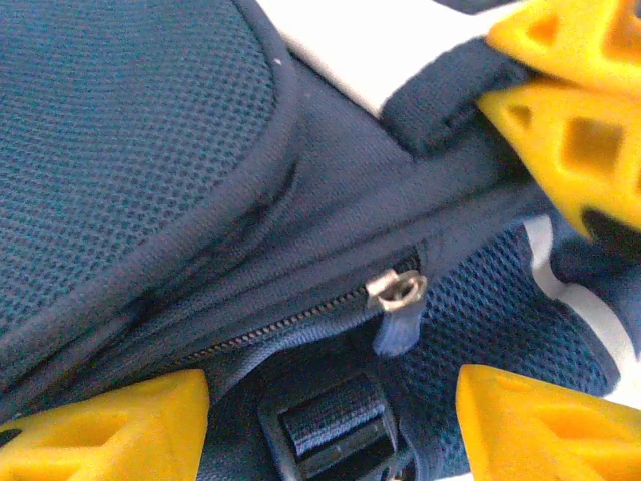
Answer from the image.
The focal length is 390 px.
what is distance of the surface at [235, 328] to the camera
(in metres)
0.084
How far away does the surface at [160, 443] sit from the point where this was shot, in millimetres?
69
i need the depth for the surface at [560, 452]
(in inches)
2.2
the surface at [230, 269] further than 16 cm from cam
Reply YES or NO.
NO
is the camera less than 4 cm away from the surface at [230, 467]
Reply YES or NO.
NO
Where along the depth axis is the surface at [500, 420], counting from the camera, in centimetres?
7.1
